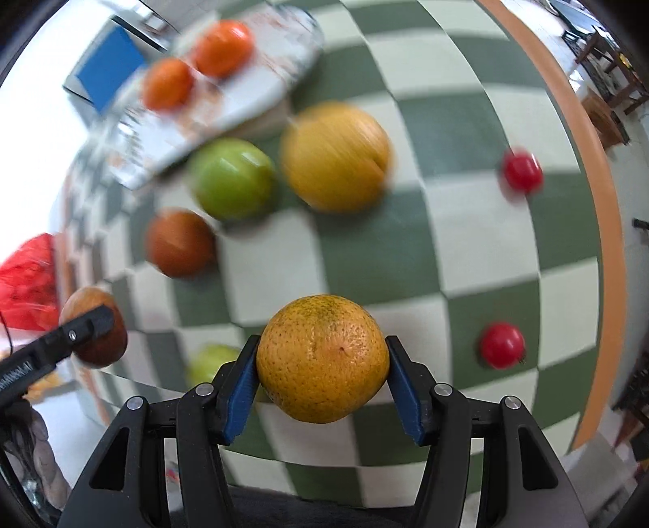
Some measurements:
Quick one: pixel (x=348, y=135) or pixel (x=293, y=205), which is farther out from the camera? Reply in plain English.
That's pixel (x=293, y=205).
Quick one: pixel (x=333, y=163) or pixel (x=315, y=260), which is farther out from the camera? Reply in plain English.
That's pixel (x=315, y=260).
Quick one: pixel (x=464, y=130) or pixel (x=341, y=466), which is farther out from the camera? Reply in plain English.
That's pixel (x=341, y=466).
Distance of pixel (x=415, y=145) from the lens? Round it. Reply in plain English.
That's 14 cm.
